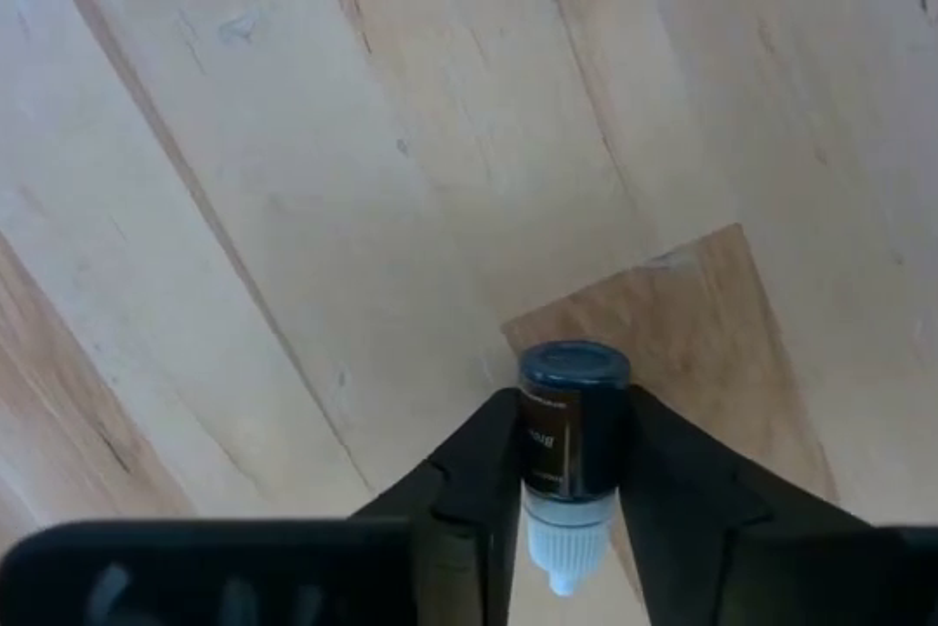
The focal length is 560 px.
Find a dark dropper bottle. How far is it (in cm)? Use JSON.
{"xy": [568, 423], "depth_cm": 8.9}
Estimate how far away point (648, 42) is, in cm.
8.4
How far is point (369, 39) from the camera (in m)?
0.089
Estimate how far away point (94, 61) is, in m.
0.098
